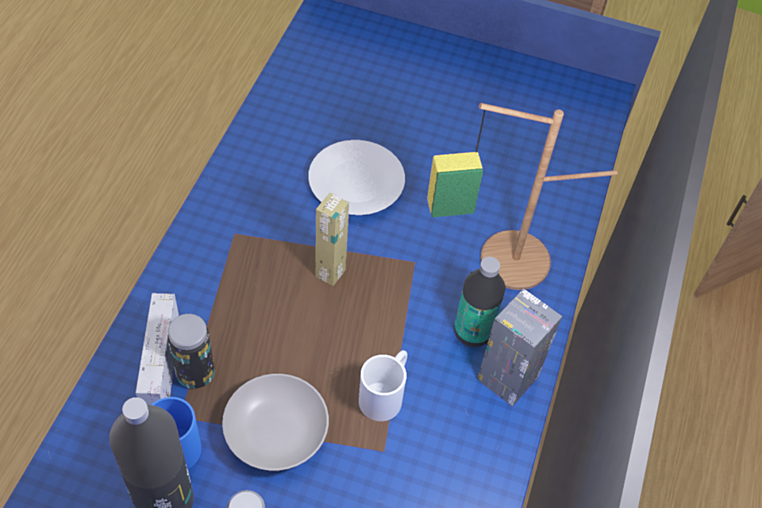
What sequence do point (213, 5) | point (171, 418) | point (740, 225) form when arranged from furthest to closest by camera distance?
1. point (213, 5)
2. point (740, 225)
3. point (171, 418)

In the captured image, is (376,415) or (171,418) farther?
(376,415)

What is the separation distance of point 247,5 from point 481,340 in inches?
85.81

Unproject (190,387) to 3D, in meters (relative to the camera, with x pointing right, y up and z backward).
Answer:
(-0.309, -0.216, -1.605)

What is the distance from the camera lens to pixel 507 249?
70.66 inches

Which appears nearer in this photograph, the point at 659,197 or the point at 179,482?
the point at 179,482

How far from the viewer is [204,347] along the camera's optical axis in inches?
60.03

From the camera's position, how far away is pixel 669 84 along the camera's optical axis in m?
3.387

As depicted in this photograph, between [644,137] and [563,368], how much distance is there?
0.951 m

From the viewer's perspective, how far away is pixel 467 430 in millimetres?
1600

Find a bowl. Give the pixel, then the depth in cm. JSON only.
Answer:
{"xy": [275, 421], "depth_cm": 158.4}

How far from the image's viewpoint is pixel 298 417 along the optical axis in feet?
5.217

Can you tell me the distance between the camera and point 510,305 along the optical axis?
150.8cm

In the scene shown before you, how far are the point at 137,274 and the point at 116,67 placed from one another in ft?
2.741

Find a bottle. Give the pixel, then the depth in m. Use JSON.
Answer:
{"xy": [151, 456], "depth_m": 1.287}

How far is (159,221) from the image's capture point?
2.931 metres

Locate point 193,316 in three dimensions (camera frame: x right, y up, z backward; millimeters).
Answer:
(-289, -96, -1528)

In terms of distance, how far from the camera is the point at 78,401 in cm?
159.0

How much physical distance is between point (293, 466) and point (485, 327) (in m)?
0.388
